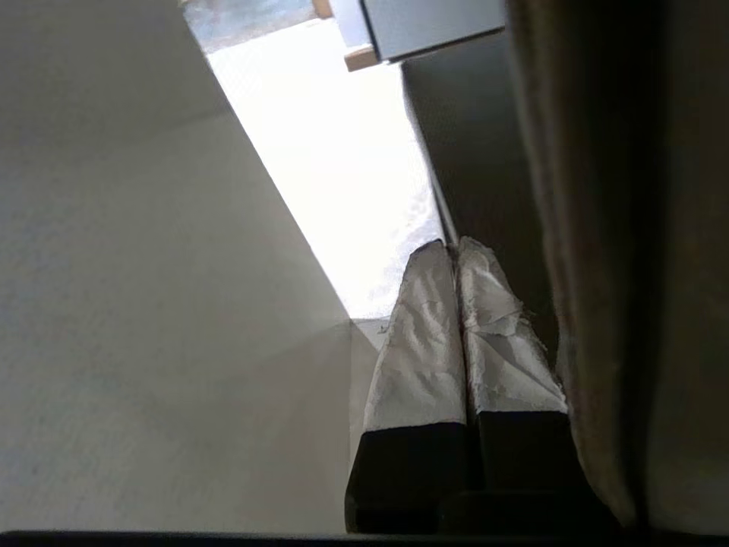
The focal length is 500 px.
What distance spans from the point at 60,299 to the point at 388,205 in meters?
0.808

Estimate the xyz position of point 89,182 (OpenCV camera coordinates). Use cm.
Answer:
(-25.1, -8.3, 47.5)

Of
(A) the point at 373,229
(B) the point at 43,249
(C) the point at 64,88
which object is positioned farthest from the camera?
(A) the point at 373,229

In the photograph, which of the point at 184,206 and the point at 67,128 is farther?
the point at 184,206

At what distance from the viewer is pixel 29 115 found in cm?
42.7

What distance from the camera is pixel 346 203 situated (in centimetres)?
118.4

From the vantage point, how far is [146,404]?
0.464 metres

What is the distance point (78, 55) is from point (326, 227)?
68.0 centimetres

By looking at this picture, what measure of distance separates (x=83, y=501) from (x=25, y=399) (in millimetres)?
85

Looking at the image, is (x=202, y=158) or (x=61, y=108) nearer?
(x=61, y=108)

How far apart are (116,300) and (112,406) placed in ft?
0.317

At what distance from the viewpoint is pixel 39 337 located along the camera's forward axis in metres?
0.371

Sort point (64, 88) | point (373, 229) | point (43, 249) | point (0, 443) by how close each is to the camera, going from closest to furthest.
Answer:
1. point (0, 443)
2. point (43, 249)
3. point (64, 88)
4. point (373, 229)

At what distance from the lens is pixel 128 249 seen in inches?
19.84

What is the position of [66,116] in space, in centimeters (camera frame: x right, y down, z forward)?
(-26.8, -14.2, 47.0)

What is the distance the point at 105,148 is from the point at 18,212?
0.151 metres

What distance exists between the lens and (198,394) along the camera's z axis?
1.806 ft

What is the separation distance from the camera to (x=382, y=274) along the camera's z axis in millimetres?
1010

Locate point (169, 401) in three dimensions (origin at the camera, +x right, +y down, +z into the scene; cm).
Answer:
(-18.8, 12.5, 49.7)

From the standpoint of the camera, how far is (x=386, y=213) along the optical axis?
3.680ft

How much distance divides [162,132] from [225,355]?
28.3 centimetres

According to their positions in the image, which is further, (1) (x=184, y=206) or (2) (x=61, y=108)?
(1) (x=184, y=206)

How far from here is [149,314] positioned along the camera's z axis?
1.662ft
